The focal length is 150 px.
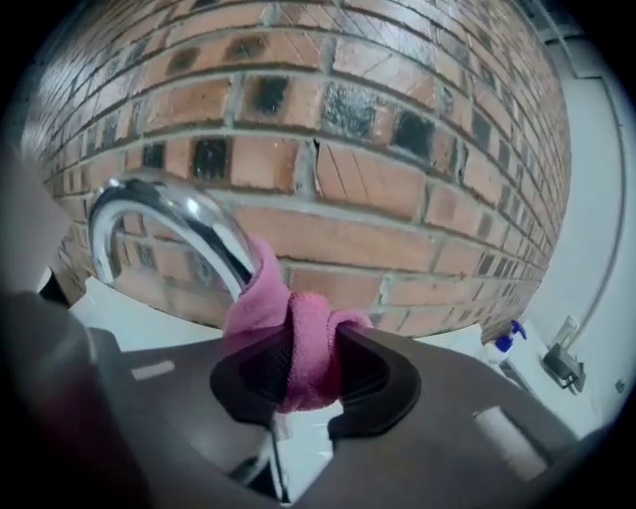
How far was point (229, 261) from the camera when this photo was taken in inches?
2.66

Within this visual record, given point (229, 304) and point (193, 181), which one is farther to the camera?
point (229, 304)

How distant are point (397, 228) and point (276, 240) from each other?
122 millimetres

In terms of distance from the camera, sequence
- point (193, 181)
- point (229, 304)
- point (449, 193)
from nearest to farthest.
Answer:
point (193, 181) < point (449, 193) < point (229, 304)

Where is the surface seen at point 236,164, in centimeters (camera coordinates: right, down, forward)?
(-7.0, -7.4, 10.8)

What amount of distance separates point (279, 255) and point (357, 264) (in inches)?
3.23

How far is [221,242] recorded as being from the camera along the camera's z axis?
0.223 feet

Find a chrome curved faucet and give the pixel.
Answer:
[170,224]

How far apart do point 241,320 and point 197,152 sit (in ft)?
0.479

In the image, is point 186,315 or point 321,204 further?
point 186,315

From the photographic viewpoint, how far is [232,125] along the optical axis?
0.093m

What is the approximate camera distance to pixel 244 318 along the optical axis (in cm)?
7.5

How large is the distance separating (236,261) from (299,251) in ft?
0.267

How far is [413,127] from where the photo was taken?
102 millimetres

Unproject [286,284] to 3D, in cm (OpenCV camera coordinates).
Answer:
(-3.5, 3.7, 16.2)

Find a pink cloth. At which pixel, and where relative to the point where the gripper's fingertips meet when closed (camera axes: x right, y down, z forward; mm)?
(299, 339), offset (-4, -3, -28)

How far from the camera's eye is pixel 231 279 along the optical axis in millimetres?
71

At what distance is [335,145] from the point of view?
0.109 meters

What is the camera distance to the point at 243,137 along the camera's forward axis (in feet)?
0.326
